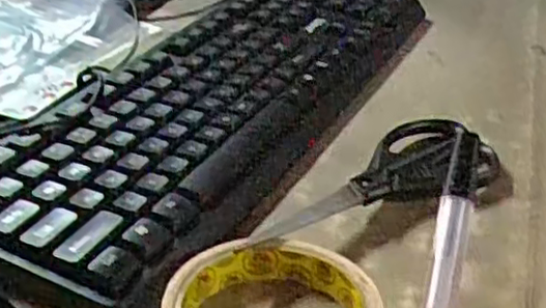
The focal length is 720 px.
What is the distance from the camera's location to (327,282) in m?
0.33

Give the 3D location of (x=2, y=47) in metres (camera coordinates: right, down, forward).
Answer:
(-0.176, -0.070, 0.462)

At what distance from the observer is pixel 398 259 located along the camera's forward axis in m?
0.36

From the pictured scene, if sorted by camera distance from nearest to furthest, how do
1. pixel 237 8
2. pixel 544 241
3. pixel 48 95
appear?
pixel 544 241 → pixel 48 95 → pixel 237 8

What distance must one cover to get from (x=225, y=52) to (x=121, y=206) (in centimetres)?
18.6

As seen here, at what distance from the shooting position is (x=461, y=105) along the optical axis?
50.3cm

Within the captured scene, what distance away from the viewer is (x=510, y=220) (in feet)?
1.29

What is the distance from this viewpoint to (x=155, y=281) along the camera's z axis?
0.31 meters

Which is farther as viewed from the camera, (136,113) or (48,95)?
(48,95)

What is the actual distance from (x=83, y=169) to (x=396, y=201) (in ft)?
0.54

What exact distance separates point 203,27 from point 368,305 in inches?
11.13

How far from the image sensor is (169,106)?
1.398ft

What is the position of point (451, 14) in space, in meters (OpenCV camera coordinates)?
(0.172, -0.135, 0.690)

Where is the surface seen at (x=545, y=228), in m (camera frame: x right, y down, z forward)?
(0.147, 0.040, 0.391)

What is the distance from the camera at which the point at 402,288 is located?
0.34 meters

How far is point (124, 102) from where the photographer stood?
0.42 metres

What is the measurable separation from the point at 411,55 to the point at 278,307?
0.31 m

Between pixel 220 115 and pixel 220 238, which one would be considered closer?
pixel 220 238

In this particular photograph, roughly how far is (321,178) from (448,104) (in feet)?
0.45

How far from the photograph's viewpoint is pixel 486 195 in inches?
15.97

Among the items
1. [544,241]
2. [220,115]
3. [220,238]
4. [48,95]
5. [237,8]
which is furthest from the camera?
[237,8]

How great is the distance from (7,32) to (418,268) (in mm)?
313
